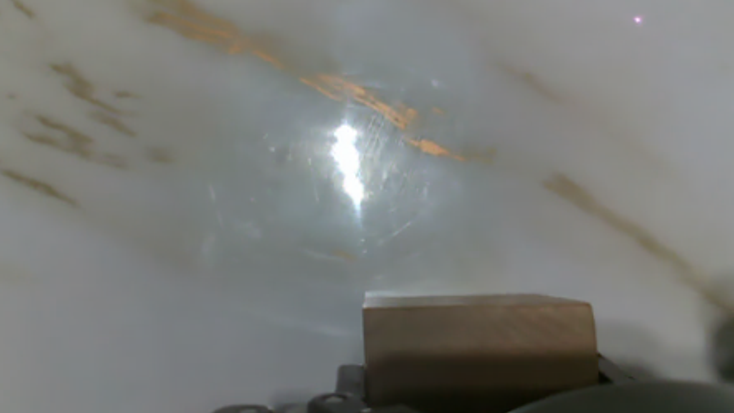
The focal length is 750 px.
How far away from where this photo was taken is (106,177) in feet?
0.829

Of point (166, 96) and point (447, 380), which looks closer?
point (447, 380)

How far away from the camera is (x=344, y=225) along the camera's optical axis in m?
0.252

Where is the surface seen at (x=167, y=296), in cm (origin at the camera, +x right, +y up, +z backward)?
(-6.7, -3.0, -25.0)

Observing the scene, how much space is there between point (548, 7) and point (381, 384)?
0.155 metres

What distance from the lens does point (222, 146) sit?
0.253 metres

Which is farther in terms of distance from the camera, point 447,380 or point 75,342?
point 75,342

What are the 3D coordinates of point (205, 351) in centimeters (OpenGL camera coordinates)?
(-5.4, -4.8, -24.8)

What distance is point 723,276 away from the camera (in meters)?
0.250

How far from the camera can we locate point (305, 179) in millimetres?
253

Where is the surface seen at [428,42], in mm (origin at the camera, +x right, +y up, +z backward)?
(21, 56, -256)

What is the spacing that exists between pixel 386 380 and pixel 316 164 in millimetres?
109

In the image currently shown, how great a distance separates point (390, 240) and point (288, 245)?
0.114 ft

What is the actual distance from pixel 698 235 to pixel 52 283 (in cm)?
21.6

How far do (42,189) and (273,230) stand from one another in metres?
0.081

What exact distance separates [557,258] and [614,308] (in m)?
0.024

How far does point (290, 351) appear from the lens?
24.8 cm

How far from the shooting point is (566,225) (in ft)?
0.824

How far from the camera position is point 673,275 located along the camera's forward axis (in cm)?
25.0

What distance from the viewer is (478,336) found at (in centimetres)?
16.1

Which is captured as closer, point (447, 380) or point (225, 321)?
point (447, 380)
